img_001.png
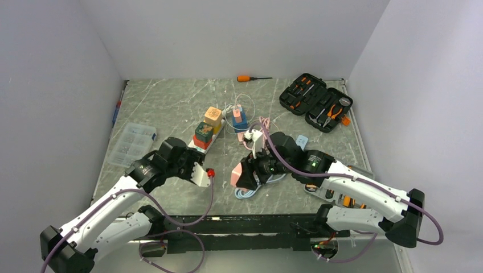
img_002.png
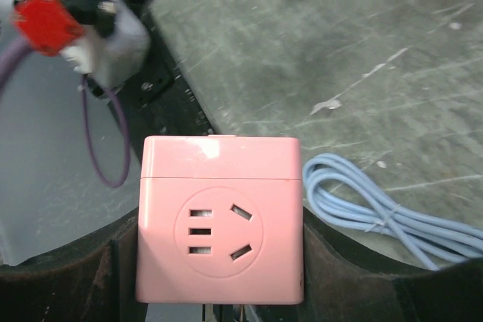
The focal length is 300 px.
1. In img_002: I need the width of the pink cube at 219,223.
It measures about 5.8 cm.
